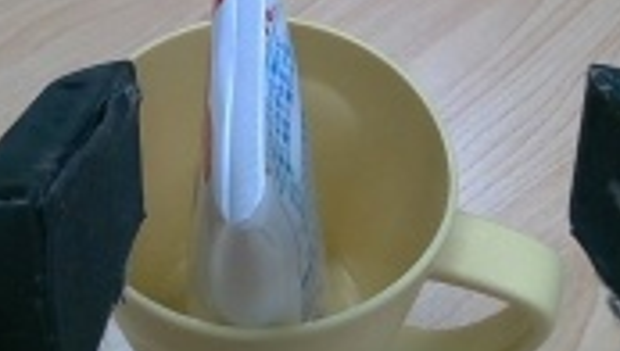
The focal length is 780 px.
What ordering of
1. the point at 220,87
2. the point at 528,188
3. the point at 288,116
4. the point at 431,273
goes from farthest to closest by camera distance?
the point at 528,188
the point at 431,273
the point at 288,116
the point at 220,87

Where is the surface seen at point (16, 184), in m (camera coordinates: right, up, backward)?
(-0.027, -0.001, -0.072)

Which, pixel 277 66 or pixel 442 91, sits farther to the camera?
pixel 442 91

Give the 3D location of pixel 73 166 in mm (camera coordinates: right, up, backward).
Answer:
(-23, 1, -76)

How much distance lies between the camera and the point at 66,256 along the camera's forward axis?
75 mm

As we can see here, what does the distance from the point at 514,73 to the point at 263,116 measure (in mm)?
239

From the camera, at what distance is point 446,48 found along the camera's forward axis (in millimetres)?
332

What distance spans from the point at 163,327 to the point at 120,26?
0.664 ft

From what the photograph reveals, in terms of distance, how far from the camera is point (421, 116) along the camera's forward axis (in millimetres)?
188

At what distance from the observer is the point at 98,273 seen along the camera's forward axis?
84mm

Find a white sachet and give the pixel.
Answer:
(249,130)

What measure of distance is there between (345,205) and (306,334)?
80 mm

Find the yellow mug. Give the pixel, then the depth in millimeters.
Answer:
[392,188], 209 millimeters

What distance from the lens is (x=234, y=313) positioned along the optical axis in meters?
0.153

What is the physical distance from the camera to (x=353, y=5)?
343 mm

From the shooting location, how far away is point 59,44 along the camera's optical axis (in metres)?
0.320

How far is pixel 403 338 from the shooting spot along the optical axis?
0.767 ft

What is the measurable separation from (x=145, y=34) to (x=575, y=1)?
0.194m

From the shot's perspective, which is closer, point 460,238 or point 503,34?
point 460,238
